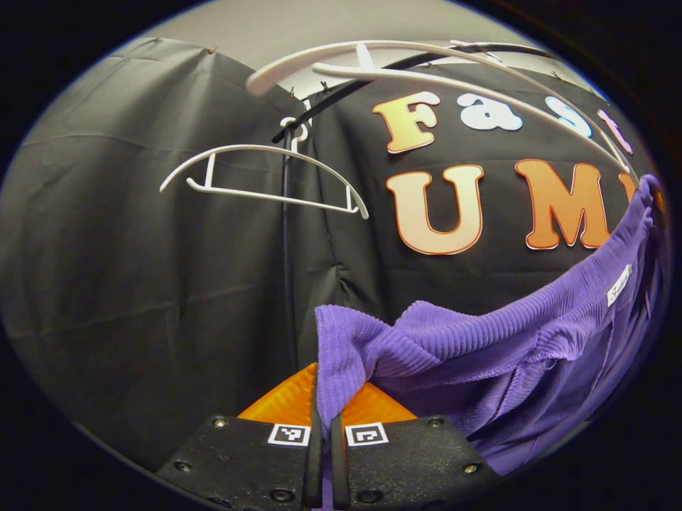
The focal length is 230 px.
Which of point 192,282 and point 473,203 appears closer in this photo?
point 192,282

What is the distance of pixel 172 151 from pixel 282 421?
1.968 ft

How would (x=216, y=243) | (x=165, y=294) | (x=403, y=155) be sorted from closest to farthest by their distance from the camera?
(x=165, y=294)
(x=216, y=243)
(x=403, y=155)

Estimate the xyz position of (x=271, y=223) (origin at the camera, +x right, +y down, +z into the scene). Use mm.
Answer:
(-212, -112, 660)

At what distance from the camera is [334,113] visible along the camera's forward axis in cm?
89.0

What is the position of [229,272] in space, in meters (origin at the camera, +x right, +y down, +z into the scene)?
(-0.269, 0.045, 0.499)

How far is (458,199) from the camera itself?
2.067ft

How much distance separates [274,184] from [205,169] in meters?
0.272

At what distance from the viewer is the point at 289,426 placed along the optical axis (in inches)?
2.47

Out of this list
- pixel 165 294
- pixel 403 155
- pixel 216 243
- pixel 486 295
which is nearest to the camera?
pixel 165 294

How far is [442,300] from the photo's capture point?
678mm

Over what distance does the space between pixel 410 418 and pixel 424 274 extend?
69.0cm

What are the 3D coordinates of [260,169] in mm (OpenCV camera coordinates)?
(-256, -318, 652)

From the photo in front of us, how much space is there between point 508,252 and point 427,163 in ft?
1.377

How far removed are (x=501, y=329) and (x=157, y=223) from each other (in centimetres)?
54.3

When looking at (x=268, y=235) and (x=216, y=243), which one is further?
(x=268, y=235)

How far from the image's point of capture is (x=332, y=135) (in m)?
0.905

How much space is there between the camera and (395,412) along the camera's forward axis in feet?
0.259

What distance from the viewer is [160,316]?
32.6 centimetres

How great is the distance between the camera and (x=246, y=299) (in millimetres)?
529

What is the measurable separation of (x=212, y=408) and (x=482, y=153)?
109.5 centimetres

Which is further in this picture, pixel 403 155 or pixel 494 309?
pixel 403 155

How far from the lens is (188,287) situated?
397mm
